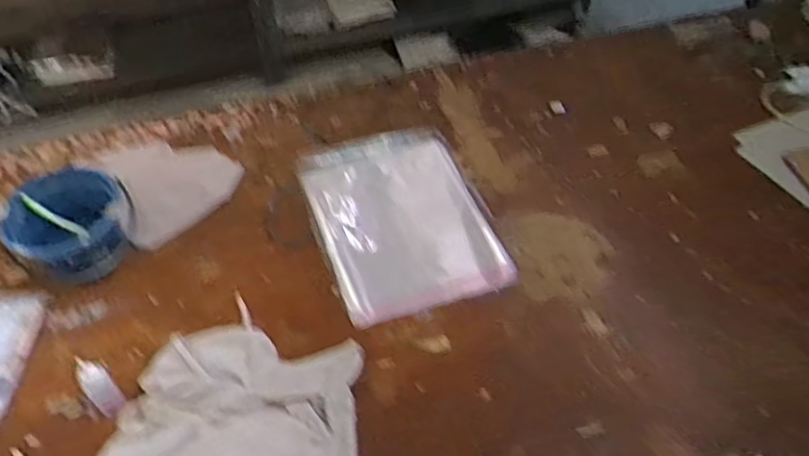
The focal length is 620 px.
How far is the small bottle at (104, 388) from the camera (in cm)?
93.2
